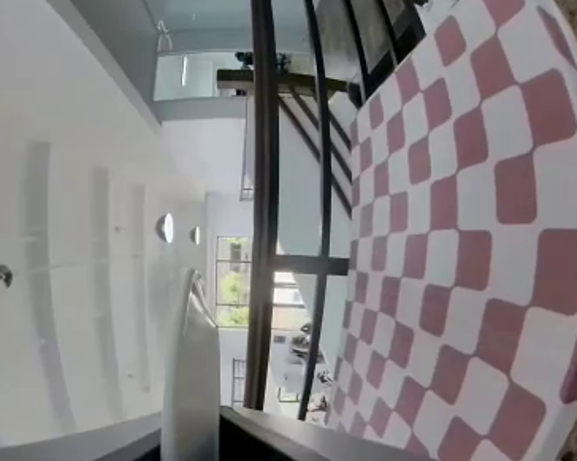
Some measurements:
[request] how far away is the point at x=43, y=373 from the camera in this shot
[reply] About 5.6 feet.
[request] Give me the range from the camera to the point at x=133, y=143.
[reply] About 9.6 feet.
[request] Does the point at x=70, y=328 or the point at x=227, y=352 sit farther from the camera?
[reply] The point at x=227, y=352.
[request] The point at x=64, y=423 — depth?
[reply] About 5.8 feet.
